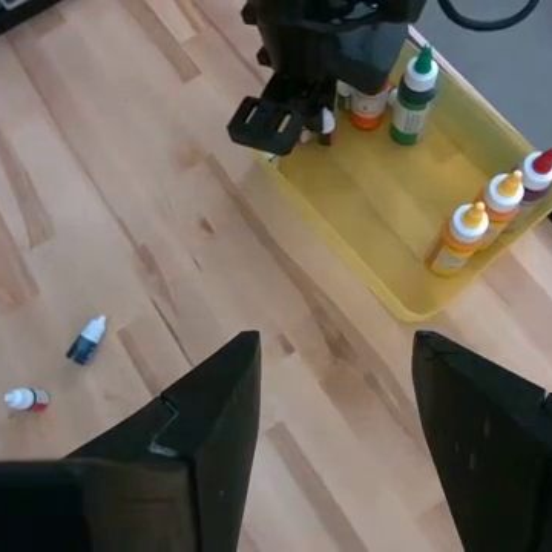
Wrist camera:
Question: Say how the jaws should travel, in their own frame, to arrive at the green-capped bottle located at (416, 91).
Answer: You'd move 9.3 cm right, 5.0 cm up and 37.2 cm forward.

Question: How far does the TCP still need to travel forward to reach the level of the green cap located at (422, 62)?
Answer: 36.2 cm in the pointing direction.

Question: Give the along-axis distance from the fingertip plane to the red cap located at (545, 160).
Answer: Roughly 29.7 cm ahead of the tips.

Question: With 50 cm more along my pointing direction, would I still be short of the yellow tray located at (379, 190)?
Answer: No.

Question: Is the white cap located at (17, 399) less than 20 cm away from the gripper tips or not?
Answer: No.

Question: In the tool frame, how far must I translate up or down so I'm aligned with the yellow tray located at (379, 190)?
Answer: The gripper's vertical error to the yellow tray located at (379, 190), expressed in its own frame, is 4.5 cm down.

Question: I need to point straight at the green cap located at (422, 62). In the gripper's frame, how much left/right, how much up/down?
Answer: The alignment correction needed for the green cap located at (422, 62) in the gripper frame is 9.4 cm right and 7.4 cm up.

